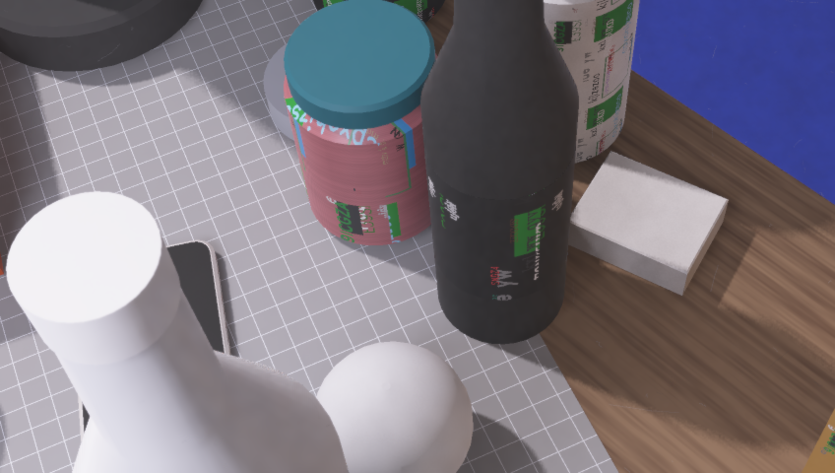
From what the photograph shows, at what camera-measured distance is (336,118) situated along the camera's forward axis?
1.679ft

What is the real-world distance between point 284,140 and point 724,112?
3.946 feet

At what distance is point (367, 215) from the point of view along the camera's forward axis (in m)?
0.564

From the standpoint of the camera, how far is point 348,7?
537 mm

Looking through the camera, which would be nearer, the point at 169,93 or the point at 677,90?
the point at 169,93

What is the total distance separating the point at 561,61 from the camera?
17.42 inches

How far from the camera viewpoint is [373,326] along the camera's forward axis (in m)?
0.568

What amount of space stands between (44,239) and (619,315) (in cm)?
36.8

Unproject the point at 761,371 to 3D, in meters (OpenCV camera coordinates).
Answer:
(0.154, 0.061, 0.544)

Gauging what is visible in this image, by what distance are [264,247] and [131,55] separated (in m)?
0.148

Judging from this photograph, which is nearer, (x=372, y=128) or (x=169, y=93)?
(x=372, y=128)

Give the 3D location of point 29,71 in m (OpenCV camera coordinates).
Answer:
(-0.214, -0.091, 0.670)

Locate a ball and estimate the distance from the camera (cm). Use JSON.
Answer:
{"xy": [398, 410], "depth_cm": 47.2}

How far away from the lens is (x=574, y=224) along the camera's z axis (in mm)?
570

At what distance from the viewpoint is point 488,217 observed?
47.3 centimetres

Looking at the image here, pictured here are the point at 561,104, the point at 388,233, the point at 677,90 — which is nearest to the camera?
the point at 561,104

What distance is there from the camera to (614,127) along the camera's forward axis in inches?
23.71

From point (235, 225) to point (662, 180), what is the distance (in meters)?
0.210
